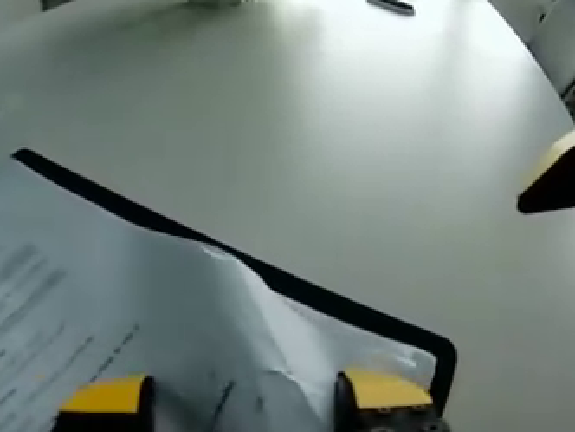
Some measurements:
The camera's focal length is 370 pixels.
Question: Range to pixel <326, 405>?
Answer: 10.9 cm.

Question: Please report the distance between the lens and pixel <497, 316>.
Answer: 15.6 cm.

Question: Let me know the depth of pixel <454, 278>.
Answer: 17.2 cm.

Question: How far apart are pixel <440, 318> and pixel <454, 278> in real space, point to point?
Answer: 2.7 cm.

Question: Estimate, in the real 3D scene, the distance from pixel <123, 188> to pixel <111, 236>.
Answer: 4.8 cm.

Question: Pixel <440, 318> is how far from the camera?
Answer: 15.5 cm.

